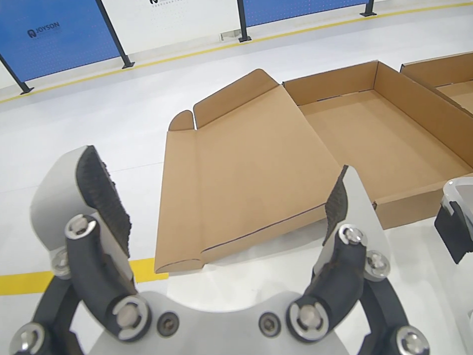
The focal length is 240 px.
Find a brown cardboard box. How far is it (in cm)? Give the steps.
Location: (258, 169)
Opposite edges: (162, 183), (472, 116)
Size in the image = √((472 − 162)² + (183 − 116)²) = 317 px
Physical size ≈ 48.7 cm
Depth = focal length × physical size / size in the image = 240 × 48.7 / 317 = 36.9 cm
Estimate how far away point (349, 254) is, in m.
0.077
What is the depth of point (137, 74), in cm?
247.4
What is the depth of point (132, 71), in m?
2.558
